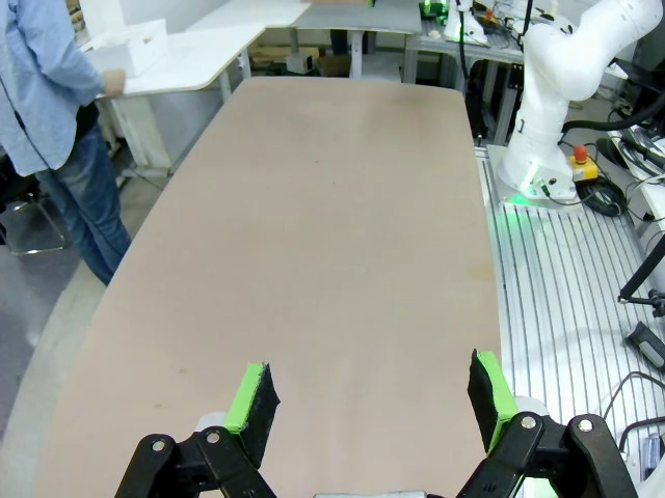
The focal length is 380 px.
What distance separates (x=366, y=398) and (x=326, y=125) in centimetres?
59.8

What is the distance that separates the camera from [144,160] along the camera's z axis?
213.7cm

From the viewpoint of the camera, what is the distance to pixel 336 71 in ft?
6.42

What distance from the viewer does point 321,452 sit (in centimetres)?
38.8

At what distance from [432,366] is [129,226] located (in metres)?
1.90

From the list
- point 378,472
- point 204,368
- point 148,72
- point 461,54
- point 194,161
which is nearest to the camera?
point 378,472

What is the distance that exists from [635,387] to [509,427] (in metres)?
0.71

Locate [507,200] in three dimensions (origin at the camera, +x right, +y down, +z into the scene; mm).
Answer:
(420, -132, 839)

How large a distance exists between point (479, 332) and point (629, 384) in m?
0.39

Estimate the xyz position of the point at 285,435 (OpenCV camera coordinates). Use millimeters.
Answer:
(-56, 209, 402)

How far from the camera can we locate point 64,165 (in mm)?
896

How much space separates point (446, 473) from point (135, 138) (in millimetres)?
2326

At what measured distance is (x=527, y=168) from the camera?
812mm

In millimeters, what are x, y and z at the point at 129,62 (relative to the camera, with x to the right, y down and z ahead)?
(-729, -689, 1084)

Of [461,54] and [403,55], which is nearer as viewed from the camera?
[461,54]

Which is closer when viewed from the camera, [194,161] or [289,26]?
[194,161]

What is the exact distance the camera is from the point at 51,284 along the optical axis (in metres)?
1.63

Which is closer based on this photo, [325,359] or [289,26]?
[325,359]

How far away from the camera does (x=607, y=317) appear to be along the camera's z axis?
0.63 meters

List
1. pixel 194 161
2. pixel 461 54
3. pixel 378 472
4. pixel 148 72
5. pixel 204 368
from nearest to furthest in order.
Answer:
pixel 378 472, pixel 204 368, pixel 194 161, pixel 148 72, pixel 461 54

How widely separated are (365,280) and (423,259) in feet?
0.32

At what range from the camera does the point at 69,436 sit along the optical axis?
38.1 centimetres

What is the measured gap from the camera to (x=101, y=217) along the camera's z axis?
1.09 metres
